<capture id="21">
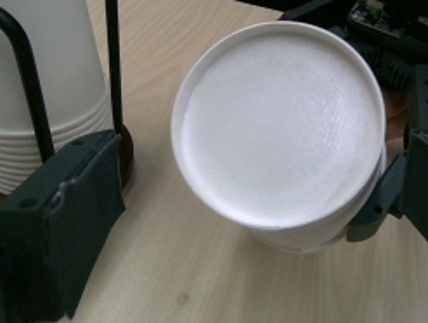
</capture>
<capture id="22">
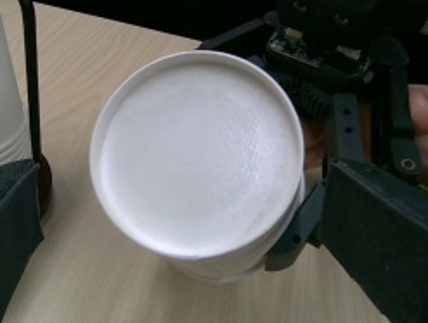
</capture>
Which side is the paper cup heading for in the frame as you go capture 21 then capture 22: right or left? left
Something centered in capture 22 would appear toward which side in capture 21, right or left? right
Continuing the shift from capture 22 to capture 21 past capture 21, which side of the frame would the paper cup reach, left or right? right
